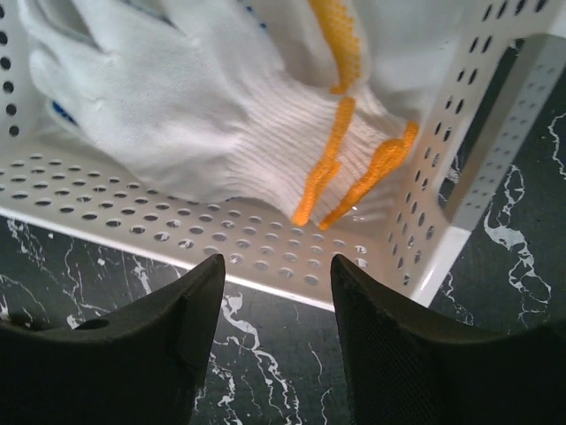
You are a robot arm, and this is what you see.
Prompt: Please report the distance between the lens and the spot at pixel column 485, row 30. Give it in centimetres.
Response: 17.0cm

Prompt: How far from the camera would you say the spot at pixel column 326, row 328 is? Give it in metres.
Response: 0.301m

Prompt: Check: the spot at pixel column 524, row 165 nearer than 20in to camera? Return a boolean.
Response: True

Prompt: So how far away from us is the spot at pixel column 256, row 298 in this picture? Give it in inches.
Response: 11.7in

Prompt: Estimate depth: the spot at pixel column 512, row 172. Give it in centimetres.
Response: 22.4cm

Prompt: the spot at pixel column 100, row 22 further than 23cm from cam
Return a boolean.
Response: False

